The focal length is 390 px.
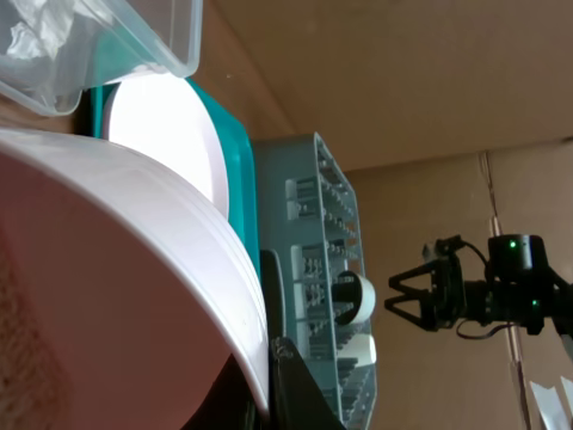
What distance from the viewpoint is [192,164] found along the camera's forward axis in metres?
0.386

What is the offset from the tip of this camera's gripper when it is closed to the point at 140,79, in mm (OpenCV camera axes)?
(-112, -143, 211)

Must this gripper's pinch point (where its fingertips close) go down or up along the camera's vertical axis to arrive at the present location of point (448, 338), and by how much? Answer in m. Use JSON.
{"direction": "down", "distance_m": 0.299}

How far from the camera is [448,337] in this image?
41.82 inches

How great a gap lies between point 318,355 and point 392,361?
25.89 inches

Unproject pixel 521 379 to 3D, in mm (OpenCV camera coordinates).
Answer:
(592, 416, 1004)

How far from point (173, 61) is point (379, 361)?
3.520 ft

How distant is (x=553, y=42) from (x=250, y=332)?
32.40 inches

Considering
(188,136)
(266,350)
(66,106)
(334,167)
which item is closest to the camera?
(266,350)

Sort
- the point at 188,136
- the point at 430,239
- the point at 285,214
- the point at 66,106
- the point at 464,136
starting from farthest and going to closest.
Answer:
the point at 430,239 → the point at 464,136 → the point at 285,214 → the point at 188,136 → the point at 66,106

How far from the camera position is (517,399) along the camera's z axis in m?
0.992

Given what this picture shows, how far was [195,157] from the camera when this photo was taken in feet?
1.277

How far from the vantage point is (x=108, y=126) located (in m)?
0.260

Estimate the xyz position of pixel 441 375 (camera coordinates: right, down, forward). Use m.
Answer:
(0.409, 0.427, 1.045)

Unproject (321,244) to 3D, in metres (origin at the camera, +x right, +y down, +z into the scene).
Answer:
(0.048, 0.041, 0.541)

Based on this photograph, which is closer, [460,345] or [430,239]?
[460,345]

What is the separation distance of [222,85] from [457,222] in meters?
0.858

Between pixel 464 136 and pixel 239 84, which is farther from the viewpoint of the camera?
pixel 464 136

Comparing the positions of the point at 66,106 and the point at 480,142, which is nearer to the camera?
the point at 66,106

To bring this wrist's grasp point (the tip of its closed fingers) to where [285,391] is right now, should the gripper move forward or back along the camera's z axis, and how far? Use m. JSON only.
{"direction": "back", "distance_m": 0.030}

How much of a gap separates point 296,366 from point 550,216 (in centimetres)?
123.0

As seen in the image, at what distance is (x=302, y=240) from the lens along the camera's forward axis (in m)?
0.547

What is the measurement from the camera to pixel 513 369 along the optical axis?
1.008m

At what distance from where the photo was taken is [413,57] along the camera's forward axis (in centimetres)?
68.4

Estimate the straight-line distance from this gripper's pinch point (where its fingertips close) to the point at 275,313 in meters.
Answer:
0.455

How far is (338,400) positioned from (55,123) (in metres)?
0.447

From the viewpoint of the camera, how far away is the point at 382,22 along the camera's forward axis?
591mm
